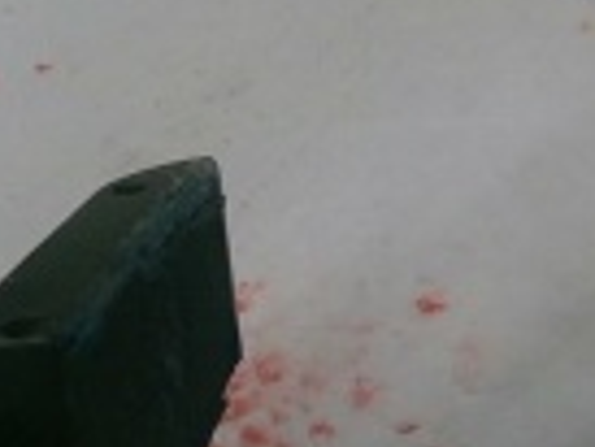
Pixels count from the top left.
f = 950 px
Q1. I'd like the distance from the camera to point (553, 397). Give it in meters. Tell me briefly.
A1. In camera coordinates, point (553, 397) has a depth of 0.136 meters.

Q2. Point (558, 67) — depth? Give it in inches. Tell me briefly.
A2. The estimated depth of point (558, 67) from the camera is 6.8 inches.

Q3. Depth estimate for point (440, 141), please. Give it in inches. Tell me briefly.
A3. The estimated depth of point (440, 141) from the camera is 6.7 inches.

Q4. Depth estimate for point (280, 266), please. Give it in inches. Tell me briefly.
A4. From where the picture was taken, point (280, 266) is about 6.5 inches away.

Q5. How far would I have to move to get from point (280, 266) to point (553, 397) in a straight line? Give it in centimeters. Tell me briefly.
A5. Point (553, 397) lies at a distance from point (280, 266) of about 5.2 centimeters.

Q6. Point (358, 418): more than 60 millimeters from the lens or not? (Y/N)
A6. Y

